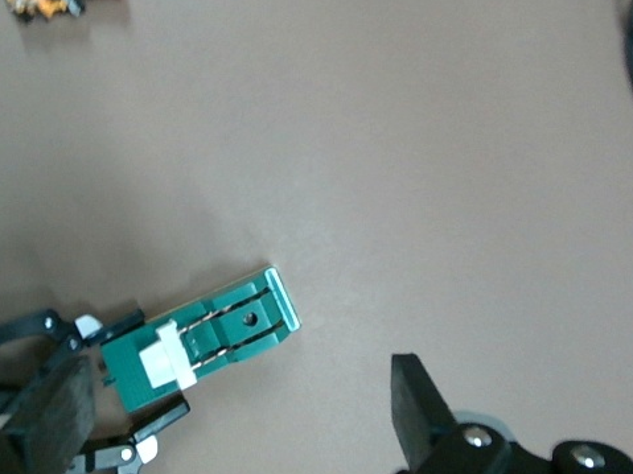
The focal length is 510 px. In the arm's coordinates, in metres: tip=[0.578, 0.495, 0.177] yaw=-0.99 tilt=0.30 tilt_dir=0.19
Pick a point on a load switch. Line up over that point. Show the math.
Load switch: at (213, 338)
Where the gripper would land: (228, 328)
Error right in the image: about -0.008 m
Error up in the image: about -0.008 m
Image right, in the arm's axes = (cos(yaw), sin(yaw)) = (cos(-0.99), sin(-0.99)) = (0.549, -0.836)
Image up, in the arm's axes = (-sin(yaw), cos(yaw)) = (0.836, 0.549)
Move = error right * image right + error up * image up = -0.008 * (0.549, -0.836) + (-0.008) * (0.836, 0.549) = (-0.011, 0.002) m
Goal = tip + move = (0.578, 0.495) + (-0.011, 0.002) = (0.567, 0.497) m
Length of the move = sqrt((-0.011)^2 + 0.002^2) = 0.011 m
Lined up before the move (within 0.02 m)? 0.011 < 0.02, so yes
